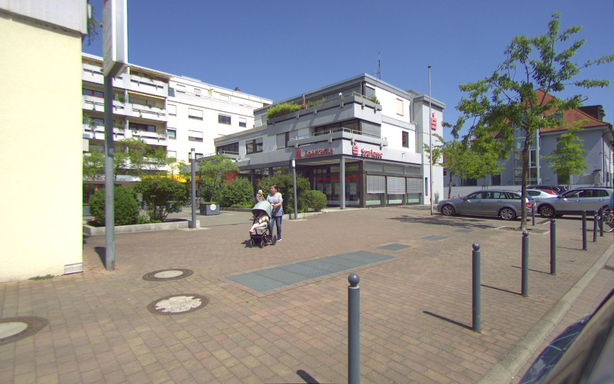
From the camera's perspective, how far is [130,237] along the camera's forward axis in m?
9.71

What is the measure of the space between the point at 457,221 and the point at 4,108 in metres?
15.0

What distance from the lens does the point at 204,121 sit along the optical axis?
41.0m

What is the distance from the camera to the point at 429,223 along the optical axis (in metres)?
13.3

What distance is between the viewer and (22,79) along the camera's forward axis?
4.87m

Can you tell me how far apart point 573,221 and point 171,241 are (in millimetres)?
16914

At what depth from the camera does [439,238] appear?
31.4ft

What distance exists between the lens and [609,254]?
756 cm

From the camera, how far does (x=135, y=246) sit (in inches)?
313

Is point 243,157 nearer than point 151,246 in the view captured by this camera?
No

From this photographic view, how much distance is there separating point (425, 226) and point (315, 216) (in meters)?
6.15

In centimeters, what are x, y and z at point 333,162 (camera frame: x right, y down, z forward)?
(228, -189, 2376)

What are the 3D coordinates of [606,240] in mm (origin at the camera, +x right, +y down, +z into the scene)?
(9055, 1491, 9467)

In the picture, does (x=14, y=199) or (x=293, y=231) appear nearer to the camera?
(x=14, y=199)

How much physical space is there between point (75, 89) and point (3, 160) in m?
1.48

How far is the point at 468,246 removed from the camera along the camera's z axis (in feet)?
27.1

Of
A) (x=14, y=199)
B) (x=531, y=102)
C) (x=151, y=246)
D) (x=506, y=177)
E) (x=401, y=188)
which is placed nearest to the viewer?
(x=14, y=199)

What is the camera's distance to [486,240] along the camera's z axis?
30.2ft

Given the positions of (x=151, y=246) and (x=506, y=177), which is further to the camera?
(x=506, y=177)

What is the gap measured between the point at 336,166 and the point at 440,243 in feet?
52.8

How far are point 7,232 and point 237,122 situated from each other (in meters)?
41.0

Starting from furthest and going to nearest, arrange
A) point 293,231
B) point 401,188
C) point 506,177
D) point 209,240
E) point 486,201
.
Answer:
point 506,177, point 401,188, point 486,201, point 293,231, point 209,240

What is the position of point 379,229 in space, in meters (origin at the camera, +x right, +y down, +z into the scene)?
(2.75, 1.42, 11.38)
